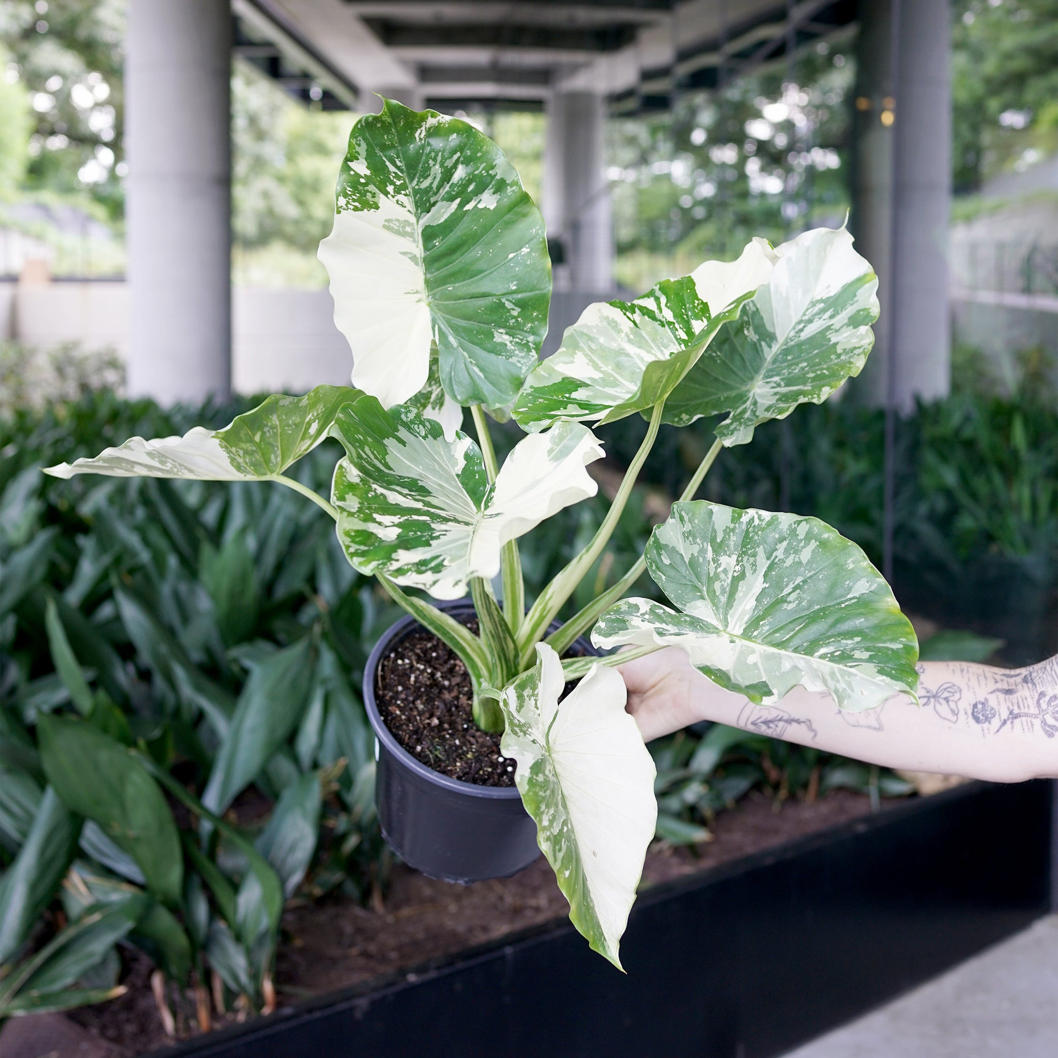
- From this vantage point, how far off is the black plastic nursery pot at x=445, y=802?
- Around 47.7 inches.
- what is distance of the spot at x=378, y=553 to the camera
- Around 40.2 inches.
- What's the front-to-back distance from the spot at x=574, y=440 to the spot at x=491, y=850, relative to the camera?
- Around 9.0 inches.
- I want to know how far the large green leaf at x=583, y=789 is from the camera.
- Around 41.7 inches.
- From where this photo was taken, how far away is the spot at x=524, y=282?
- Around 43.4 inches.
